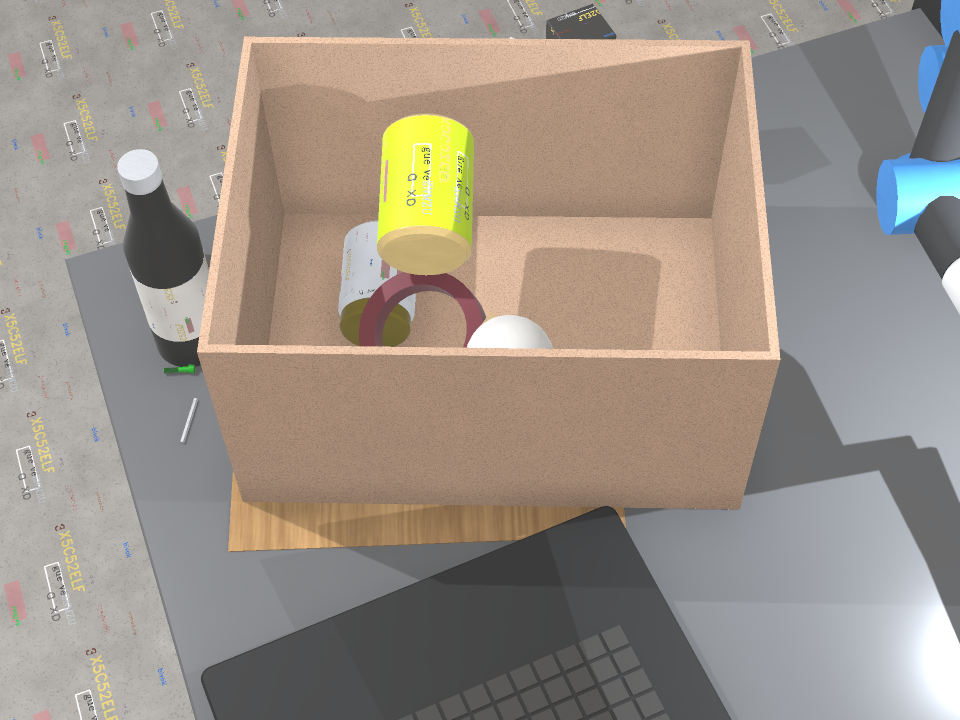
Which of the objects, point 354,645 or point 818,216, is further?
point 818,216

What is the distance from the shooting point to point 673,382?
3.550 ft

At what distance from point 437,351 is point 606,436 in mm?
162

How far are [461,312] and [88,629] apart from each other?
93.7cm

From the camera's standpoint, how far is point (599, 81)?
1251 millimetres

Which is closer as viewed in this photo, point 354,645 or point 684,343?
point 354,645

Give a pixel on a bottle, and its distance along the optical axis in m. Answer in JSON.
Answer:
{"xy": [163, 260], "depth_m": 1.200}

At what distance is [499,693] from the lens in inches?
45.04

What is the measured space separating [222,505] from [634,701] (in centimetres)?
36.5

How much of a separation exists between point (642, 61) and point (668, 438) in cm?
30.8

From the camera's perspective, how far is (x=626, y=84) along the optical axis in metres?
1.253

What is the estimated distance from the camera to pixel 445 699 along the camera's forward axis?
3.747ft

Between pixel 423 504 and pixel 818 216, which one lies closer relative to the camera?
pixel 423 504

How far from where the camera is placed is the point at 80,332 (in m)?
2.290

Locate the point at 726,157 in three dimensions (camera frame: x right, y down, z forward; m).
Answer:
(0.207, -0.170, 1.297)

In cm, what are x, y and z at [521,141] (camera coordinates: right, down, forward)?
(3.5, -18.6, 131.5)

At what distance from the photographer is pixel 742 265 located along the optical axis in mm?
1195

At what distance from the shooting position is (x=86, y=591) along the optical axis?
2062mm
